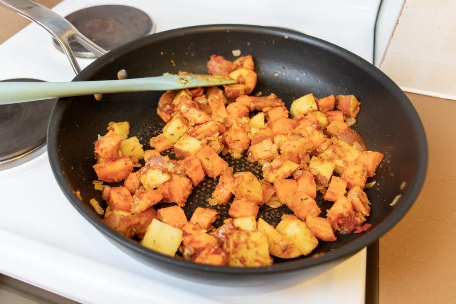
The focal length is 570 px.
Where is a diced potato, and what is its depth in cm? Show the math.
Location: (247, 249)
Edge pixels: (224, 243), (271, 259)
Size in pixels = sqrt((271 - 224)^2 + (259 - 243)^2) = 50 px
Actual size: about 3.8 cm
Distance = focal length * actual size / size in pixels = 570 * 3.8 / 50 = 43.3 cm
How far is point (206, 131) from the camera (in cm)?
53.8
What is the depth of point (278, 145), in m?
0.535
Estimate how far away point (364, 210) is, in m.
0.471
